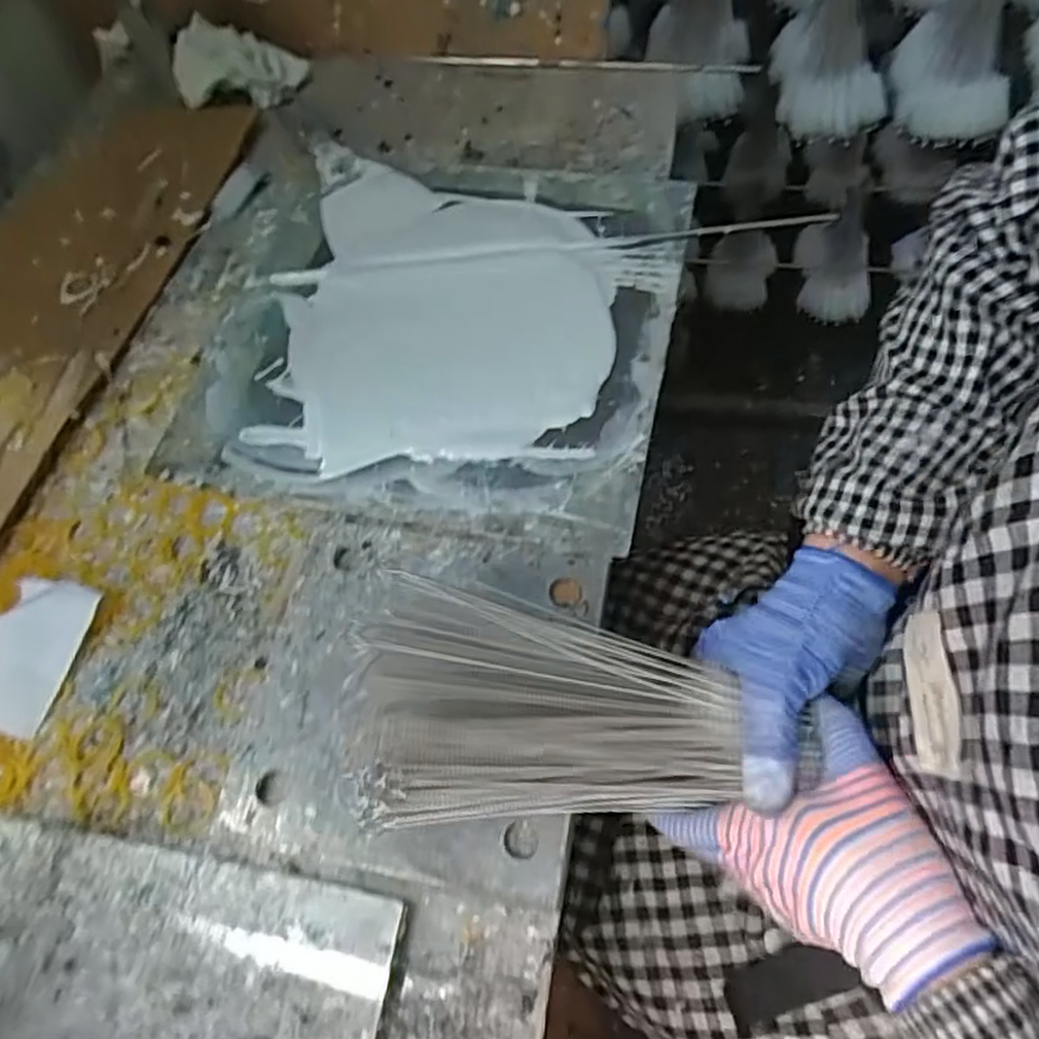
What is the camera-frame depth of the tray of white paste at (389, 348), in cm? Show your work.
Edges: (217, 331), (656, 399)
Physical size across the view ≈ 33.9 cm
Size in the image = √((656 - 217)² + (399 - 331)²) = 444 px
Focal length ≈ 720 px
Depth = focal length · physical size / size in the image = 720 · 33.9 / 444 = 55.0 cm
